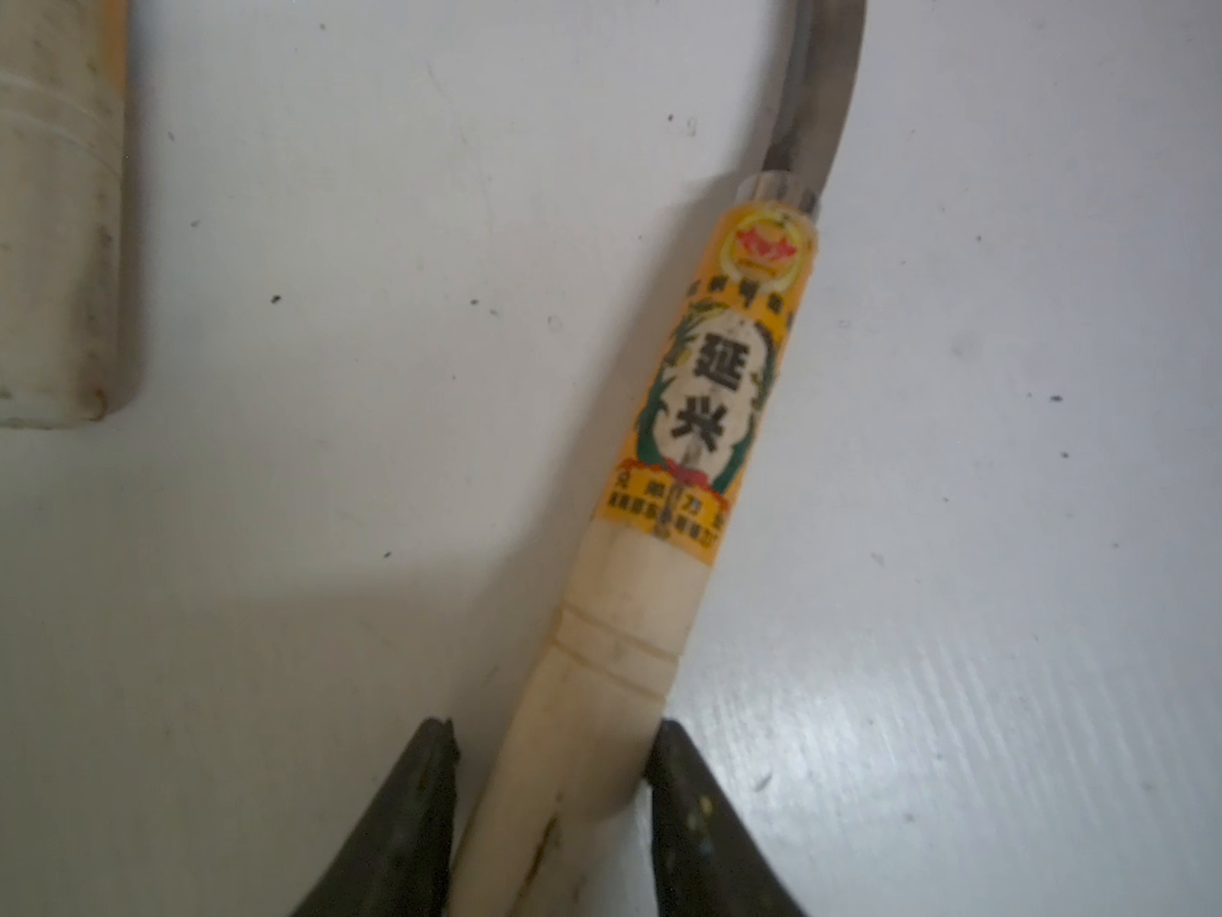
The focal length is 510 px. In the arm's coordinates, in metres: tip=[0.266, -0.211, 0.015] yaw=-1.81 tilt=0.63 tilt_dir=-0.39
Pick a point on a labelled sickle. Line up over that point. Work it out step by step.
Labelled sickle: at (694, 398)
Spot straight below the gripper: (553, 746)
Error right in the image ≈ 0.023 m
Error up in the image ≈ 0.058 m
Image right, in the arm's axes = (cos(yaw), sin(yaw)) = (cos(-1.81), sin(-1.81)) = (-0.237, -0.972)
Image up, in the arm's axes = (-sin(yaw), cos(yaw)) = (0.972, -0.237)
Move = error right × image right + error up × image up = 0.023 × (-0.237, -0.972) + 0.058 × (0.972, -0.237) = (0.051, -0.036) m
Goal = tip + move = (0.266, -0.211) + (0.051, -0.036) = (0.317, -0.247) m
Length of the move = √(0.051² + (-0.036)²) = 0.062 m
Lined up before the move (within 0.02 m)? 0.062 ≥ 0.02, so no
